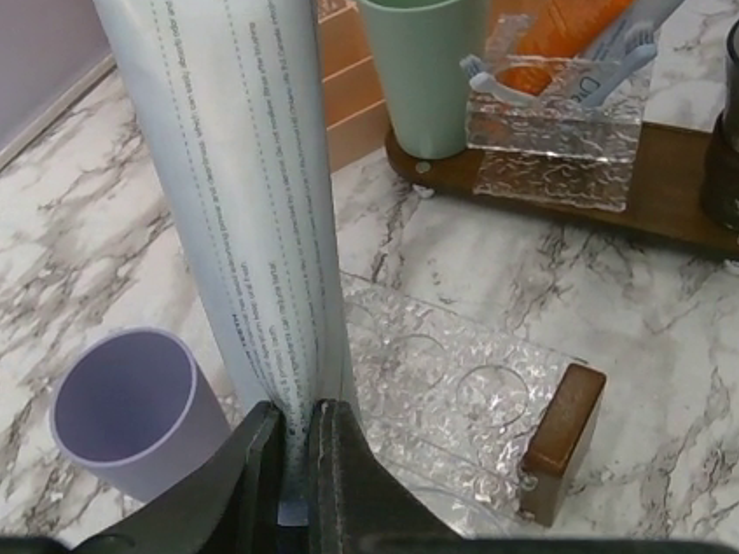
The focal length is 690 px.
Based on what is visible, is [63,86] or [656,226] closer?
[656,226]

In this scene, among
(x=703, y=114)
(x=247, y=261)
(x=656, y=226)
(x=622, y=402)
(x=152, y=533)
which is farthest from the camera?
(x=703, y=114)

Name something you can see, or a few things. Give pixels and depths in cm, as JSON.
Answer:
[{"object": "tray", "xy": [657, 193], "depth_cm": 46.3}, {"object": "tube", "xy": [238, 166], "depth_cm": 12.3}, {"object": "lilac cup", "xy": [124, 411], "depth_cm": 37.1}]

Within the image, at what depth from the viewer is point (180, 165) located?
125 millimetres

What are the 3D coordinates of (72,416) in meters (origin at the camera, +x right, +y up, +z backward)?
(-0.152, -0.072, -0.338)

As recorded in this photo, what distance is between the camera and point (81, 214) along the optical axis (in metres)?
0.586

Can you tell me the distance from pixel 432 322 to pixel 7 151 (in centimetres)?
47.7

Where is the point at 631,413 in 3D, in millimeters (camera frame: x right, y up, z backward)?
(151, -79, -398)

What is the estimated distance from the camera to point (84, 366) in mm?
347

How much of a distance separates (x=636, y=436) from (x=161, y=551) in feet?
1.212

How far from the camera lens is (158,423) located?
0.390 meters

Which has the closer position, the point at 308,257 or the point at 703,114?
the point at 308,257

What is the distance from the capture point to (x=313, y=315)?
135mm

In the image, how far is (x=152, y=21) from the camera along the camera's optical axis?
0.381 feet

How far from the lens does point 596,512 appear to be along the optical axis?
0.365 metres

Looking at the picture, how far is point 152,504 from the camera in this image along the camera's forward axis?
0.087 meters

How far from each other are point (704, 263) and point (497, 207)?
14.1 centimetres
